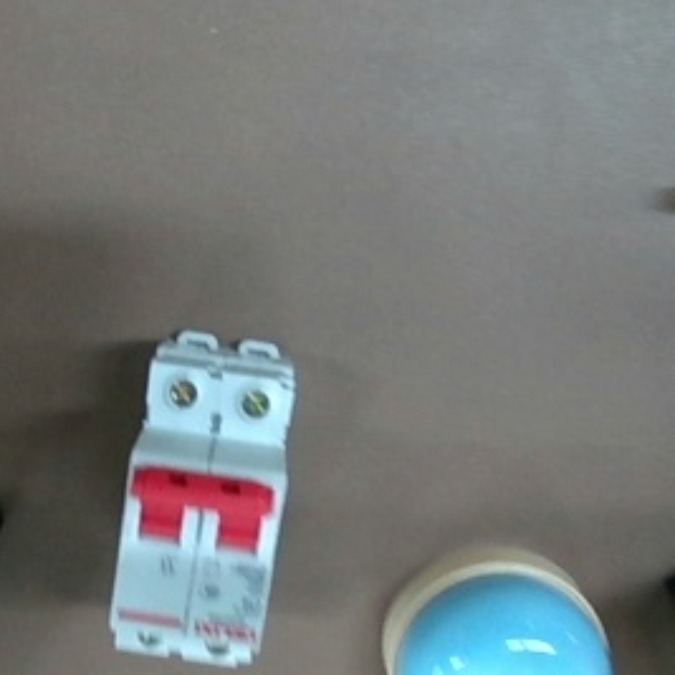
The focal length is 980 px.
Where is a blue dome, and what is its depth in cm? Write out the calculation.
Position in the image: (499, 658)
Edge pixels: (384, 652), (611, 662)
Size in the image = √((611 - 384)² + (662 - 652)²) = 227 px
Physical size ≈ 6.2 cm
Depth = focal length × physical size / size in the image = 980 × 6.2 / 227 = 26.8 cm
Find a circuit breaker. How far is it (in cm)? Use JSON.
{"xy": [208, 501], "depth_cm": 21.5}
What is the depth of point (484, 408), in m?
0.28
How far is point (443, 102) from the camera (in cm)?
26.3
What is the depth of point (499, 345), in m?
0.28
